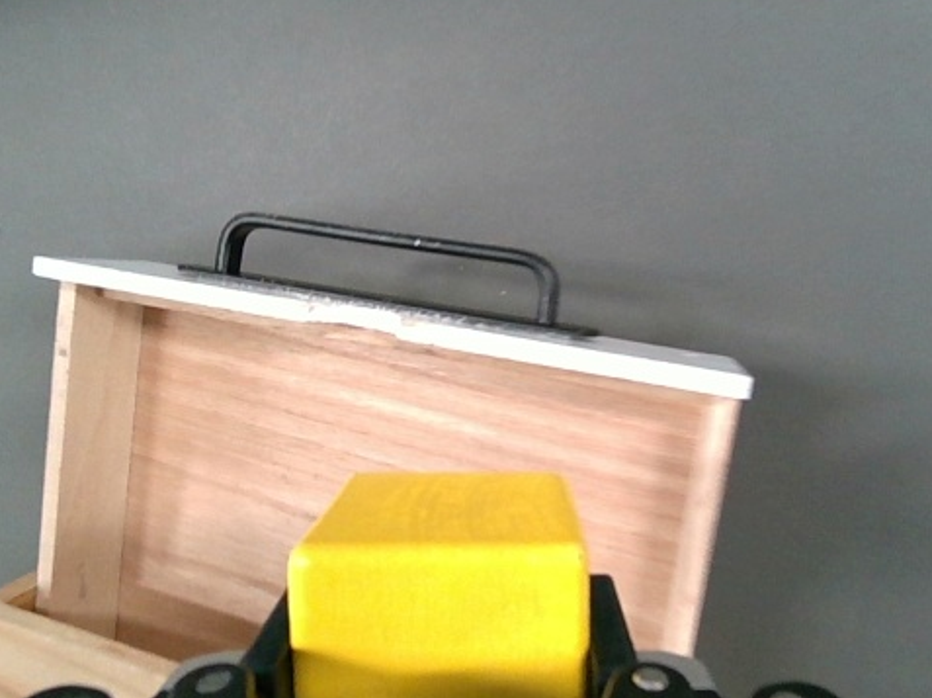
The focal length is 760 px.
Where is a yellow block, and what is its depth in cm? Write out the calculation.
Position in the image: (438, 636)
Edge pixels: (290, 647), (591, 647)
Size in pixels = 591 - 290 = 301 px
True size ~ 4.8 cm
Depth = focal length * true size / size in pixels = 760 * 4.8 / 301 = 12.1 cm
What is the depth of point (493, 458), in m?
0.375
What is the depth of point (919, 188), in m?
0.418
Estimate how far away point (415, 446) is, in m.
0.383
